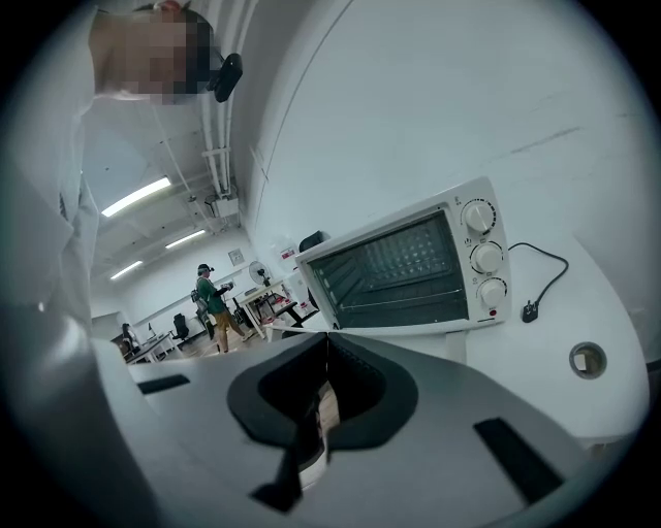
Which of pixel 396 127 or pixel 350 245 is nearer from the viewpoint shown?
pixel 350 245

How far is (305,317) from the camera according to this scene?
1410mm

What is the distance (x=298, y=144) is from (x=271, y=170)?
75.5cm

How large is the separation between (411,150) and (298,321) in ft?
4.917

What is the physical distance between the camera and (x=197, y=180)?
99.78 inches

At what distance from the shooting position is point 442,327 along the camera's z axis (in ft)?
0.809

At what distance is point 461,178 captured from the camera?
425 millimetres

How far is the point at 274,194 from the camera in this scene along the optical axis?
1.857m

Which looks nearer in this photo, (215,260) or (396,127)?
(396,127)

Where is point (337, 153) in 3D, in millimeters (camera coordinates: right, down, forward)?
(52, -624, 825)

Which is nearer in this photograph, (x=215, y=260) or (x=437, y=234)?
(x=437, y=234)

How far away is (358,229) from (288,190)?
1.469 metres

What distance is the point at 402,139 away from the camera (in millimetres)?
523

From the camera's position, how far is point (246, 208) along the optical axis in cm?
362.6

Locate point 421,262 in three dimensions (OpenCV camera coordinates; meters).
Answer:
(0.300, 0.016, 0.456)

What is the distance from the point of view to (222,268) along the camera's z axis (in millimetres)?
4682

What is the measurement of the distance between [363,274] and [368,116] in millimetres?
736

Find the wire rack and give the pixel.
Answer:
[399,258]
